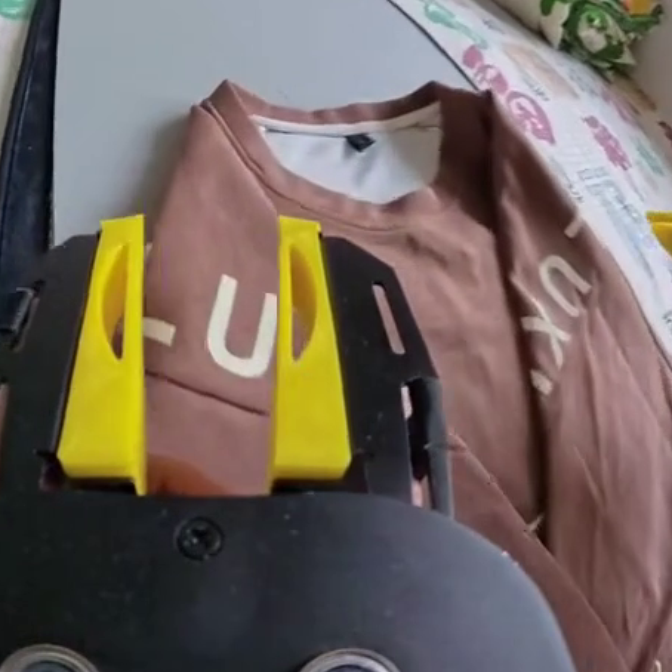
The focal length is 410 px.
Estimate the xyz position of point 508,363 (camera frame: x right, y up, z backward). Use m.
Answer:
(0.151, -0.030, -0.365)

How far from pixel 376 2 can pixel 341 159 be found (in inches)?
18.16

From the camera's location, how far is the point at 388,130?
0.410 metres

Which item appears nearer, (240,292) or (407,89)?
(240,292)

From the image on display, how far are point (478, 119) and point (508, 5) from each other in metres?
1.062

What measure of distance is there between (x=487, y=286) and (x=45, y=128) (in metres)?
0.427

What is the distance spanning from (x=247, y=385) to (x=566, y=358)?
307 millimetres

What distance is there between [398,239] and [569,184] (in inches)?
16.50

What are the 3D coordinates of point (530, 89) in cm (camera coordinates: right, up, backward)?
(43.4, 45.8, -72.6)

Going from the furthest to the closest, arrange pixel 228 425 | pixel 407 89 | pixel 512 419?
1. pixel 407 89
2. pixel 512 419
3. pixel 228 425

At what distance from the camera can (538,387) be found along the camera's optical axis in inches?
14.14

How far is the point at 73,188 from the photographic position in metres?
0.253

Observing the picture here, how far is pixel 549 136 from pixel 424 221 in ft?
1.531

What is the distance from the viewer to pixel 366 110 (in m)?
0.404

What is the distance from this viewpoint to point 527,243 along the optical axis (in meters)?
0.408

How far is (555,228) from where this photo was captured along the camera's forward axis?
1.372ft

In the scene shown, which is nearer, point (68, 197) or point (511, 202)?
point (68, 197)

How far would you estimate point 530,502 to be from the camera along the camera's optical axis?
1.066ft

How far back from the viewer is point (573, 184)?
601 mm

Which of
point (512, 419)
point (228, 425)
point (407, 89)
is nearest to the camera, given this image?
point (228, 425)

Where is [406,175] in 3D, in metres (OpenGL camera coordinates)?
(0.076, 0.155, -0.399)

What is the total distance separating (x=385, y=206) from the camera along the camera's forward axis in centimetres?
36.5
